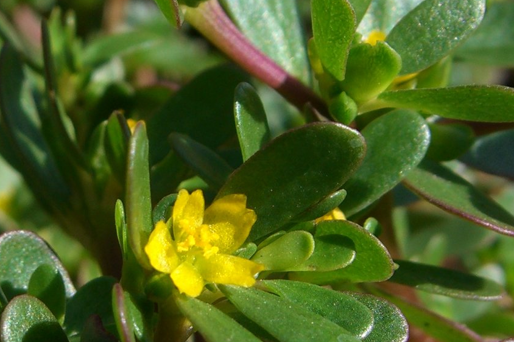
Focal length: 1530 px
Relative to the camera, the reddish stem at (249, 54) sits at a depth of 16.0cm.
